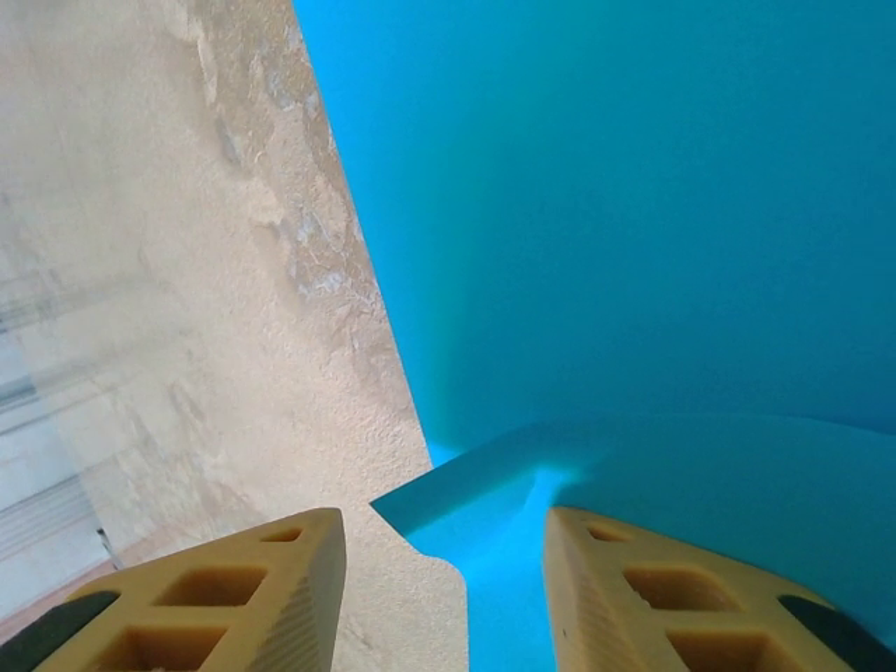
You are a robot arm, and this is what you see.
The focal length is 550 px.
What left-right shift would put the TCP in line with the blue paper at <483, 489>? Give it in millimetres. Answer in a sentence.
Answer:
Seen from the wrist camera, the blue paper at <483, 489> is offset from the fingertips by 5mm to the right.
